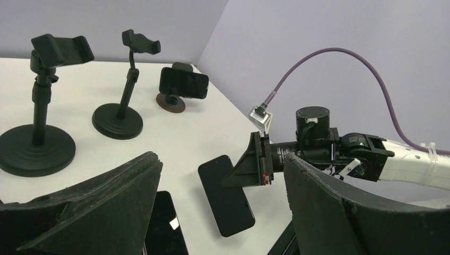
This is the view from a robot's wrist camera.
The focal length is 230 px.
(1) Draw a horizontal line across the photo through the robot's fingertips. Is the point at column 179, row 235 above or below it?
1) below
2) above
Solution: 1)
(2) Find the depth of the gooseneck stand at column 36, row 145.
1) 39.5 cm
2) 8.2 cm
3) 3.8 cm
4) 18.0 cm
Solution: 1)
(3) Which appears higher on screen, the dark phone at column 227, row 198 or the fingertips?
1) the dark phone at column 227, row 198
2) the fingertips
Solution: 2)
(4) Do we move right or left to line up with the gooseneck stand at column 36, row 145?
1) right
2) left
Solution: 2)
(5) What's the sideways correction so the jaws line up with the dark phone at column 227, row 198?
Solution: 0.2 cm right.
